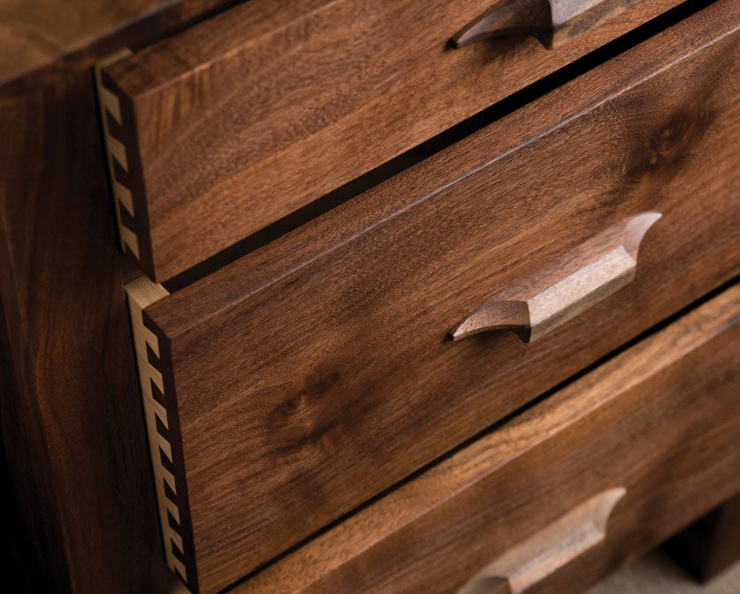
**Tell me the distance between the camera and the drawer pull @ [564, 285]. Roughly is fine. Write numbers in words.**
Thirty-seven inches

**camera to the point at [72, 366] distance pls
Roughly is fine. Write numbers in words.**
Thirty-two inches

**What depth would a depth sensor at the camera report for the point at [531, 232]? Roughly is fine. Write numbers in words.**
Thirty-six inches

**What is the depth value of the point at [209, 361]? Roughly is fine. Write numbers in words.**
Thirty-two inches

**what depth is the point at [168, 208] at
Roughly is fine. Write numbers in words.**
Thirty inches

